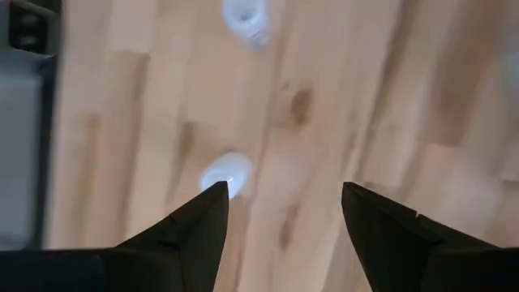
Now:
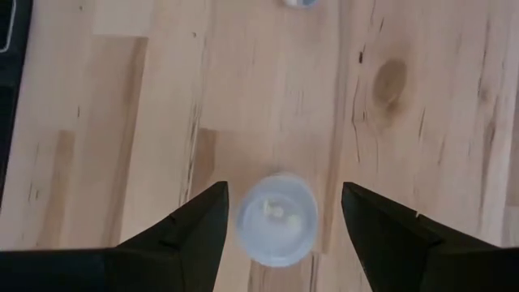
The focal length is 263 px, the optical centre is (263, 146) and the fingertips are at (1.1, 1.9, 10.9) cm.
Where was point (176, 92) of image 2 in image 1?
[168, 96]
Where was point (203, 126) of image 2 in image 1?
[186, 120]
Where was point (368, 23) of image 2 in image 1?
[294, 64]
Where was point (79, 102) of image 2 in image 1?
[102, 96]
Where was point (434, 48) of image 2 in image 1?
[328, 86]
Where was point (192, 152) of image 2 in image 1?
[178, 136]
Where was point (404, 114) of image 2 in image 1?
[306, 125]
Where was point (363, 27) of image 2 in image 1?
[290, 66]
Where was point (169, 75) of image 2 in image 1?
[164, 84]
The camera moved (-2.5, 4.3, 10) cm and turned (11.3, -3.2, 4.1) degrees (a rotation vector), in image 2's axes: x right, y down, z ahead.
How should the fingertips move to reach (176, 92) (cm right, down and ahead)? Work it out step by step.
In image 1: (168, 96)
Lens distortion: small
Without the rotation = (168, 96) rotated by (-11.3, 3.2, -4.1) degrees = (184, 155)
Disparity in y = 155 - 92 = 63 px
Pixels from centre = 155 - 146 = 9 px
Depth = (focal length * move down - pixels from centre * move ahead) / disparity = (263 * 4.3 - 9 * 10) / 63 = (1130.9 - 90) / 63 = 1040.9 / 63 = 16.5 cm
Right of the camera = (x - centre x) * depth / focal length = (176 - 263) * 16.5 / 263 = -5.5 cm
Down from the camera = (y - centre y) * depth / focal length = (92 - 146) * 16.5 / 263 = -3.4 cm
From the fingertips = (right, down, depth) - fingertips = (-5.5, -3.4, 16.5) - (1.1, 1.9, 10.9) = (-6.6, -5.3, 5.6) cm
Would the fingertips close on that exact spot? no
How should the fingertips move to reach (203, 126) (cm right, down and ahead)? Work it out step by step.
In image 1: (186, 120)
Lens distortion: small
Without the rotation = (186, 120) rotated by (-11.3, 3.2, -4.1) degrees = (202, 177)
Disparity in y = 177 - 126 = 51 px
Pixels from centre = 177 - 146 = 31 px
Depth = (focal length * move down - pixels from centre * move ahead) / disparity = (263 * 4.3 - 31 * 10) / 51 = (1130.9 - 310) / 51 = 820.9 / 51 = 16.1 cm
Right of the camera = (x - centre x) * depth / focal length = (203 - 263) * 16.1 / 263 = -3.7 cm
Down from the camera = (y - centre y) * depth / focal length = (126 - 146) * 16.1 / 263 = -1.2 cm
From the fingertips = (right, down, depth) - fingertips = (-3.7, -1.2, 16.1) - (1.1, 1.9, 10.9) = (-4.8, -3.1, 5.2) cm
Would the fingertips close on that exact spot? no
